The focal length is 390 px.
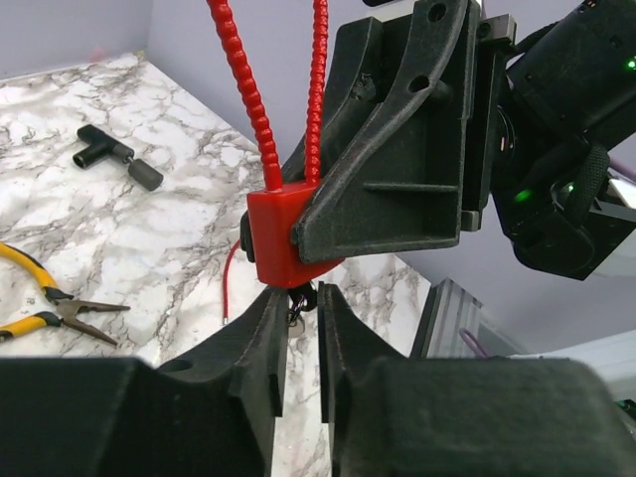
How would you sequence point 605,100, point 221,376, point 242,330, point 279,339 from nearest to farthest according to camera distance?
1. point 221,376
2. point 242,330
3. point 279,339
4. point 605,100

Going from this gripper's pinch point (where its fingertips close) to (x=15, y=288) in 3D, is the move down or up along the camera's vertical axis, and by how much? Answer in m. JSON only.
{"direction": "down", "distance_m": 0.027}

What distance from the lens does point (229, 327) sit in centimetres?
9.7

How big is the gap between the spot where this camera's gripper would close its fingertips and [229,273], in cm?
40.1

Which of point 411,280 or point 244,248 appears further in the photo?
point 411,280

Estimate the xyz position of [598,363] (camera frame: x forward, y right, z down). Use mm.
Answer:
(385, 278, 120)

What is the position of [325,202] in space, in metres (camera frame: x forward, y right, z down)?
(0.121, 0.001, -0.013)

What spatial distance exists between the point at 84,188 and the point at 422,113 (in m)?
0.488

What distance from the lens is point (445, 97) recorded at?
15.4 cm

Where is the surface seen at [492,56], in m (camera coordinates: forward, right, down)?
(0.161, 0.071, -0.078)

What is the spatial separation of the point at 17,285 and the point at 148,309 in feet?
0.420

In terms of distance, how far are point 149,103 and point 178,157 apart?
12.9cm

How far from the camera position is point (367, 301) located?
632mm

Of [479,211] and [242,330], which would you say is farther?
[479,211]

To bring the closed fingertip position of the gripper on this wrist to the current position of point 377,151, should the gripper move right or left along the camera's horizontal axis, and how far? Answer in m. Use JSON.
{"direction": "right", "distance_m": 0.027}

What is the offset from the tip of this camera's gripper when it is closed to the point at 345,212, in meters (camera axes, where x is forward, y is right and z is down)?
(-0.019, 0.015, -0.029)

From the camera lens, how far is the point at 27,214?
443 mm

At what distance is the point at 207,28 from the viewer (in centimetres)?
68.9

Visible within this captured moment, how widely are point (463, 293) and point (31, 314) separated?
0.691 metres

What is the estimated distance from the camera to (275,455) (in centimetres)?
41.9

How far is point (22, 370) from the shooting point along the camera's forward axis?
0.033 meters

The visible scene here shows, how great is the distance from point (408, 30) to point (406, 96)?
5.0 centimetres

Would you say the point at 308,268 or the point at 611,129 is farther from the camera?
the point at 611,129

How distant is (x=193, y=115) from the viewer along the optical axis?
2.300 feet

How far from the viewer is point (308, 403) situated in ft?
1.555

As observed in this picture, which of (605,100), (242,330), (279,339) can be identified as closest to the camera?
(242,330)

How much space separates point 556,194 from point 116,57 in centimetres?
75.4
